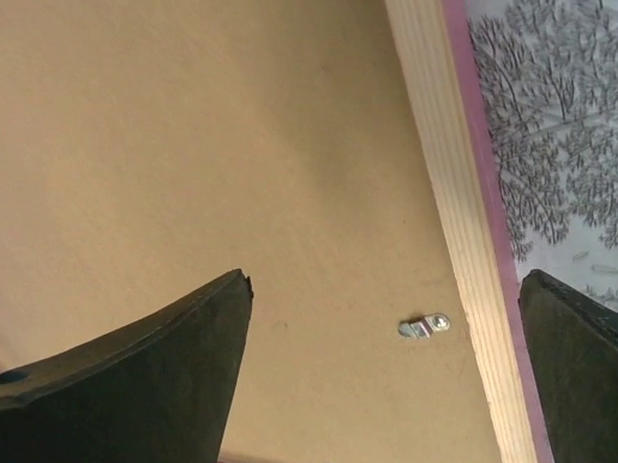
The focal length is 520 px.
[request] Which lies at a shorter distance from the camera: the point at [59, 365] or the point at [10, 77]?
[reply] The point at [59, 365].
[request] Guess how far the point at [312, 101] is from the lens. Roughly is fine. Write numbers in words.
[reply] One hundred seventy-five millimetres.
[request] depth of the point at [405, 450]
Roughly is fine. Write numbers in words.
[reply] Two hundred fifty-eight millimetres.
